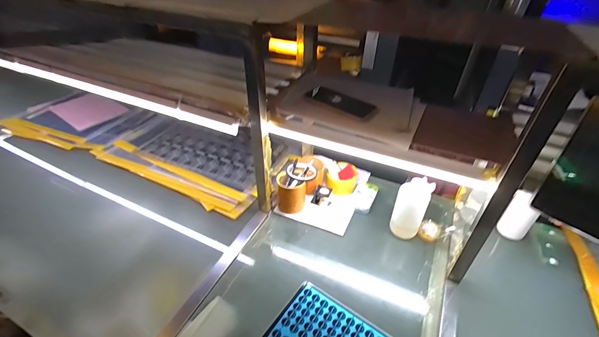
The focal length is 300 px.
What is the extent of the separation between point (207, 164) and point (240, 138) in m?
0.200

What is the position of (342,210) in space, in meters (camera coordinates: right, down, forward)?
(0.126, 0.122, 0.873)

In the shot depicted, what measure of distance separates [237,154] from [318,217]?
1.281ft

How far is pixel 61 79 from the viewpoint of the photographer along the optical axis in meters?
1.036

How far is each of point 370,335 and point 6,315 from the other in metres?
0.806

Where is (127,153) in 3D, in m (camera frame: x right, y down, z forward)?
(-0.654, -0.055, 1.134)

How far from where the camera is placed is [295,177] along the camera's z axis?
2.752 feet

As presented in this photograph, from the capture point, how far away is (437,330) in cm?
61.1

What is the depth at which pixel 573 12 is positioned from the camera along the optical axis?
6.185 ft

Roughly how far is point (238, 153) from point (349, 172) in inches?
15.87

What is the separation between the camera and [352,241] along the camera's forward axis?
805 millimetres

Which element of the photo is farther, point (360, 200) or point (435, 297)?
point (360, 200)

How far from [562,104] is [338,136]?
1.322 ft

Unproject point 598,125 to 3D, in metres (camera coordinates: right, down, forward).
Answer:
(1.798, -0.259, 1.796)

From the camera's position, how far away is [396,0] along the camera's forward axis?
6.328 ft

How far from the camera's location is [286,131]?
0.684 m

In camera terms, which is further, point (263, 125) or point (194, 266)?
point (194, 266)

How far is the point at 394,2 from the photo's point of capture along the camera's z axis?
192.7 cm

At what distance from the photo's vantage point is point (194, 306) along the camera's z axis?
0.647 metres

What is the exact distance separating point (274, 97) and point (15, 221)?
3.596 feet

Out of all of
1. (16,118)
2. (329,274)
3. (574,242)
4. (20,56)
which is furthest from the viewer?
(16,118)

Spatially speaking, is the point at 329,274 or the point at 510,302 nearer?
the point at 329,274

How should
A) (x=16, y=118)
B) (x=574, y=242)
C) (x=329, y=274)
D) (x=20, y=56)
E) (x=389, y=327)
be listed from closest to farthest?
(x=389, y=327)
(x=329, y=274)
(x=574, y=242)
(x=20, y=56)
(x=16, y=118)
